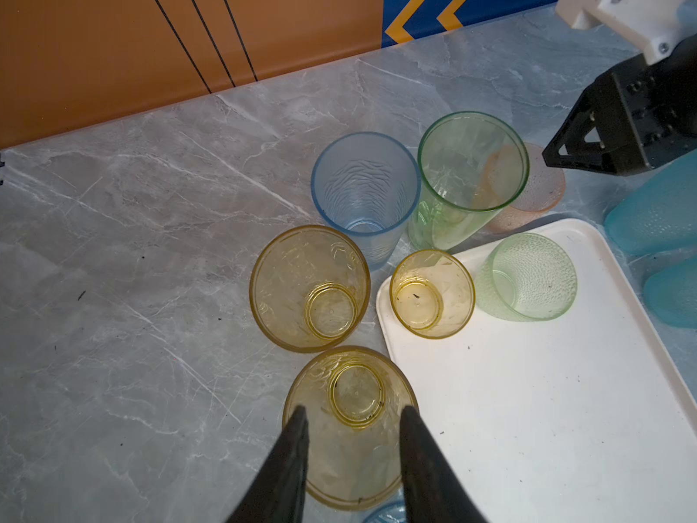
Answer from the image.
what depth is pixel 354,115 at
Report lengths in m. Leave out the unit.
0.405
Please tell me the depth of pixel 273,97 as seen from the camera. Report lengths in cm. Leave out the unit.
42.1
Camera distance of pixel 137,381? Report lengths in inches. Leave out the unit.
12.9
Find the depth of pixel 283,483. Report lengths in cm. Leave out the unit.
6.6
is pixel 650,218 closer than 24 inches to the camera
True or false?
True.
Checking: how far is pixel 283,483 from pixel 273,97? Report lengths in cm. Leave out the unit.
45.3
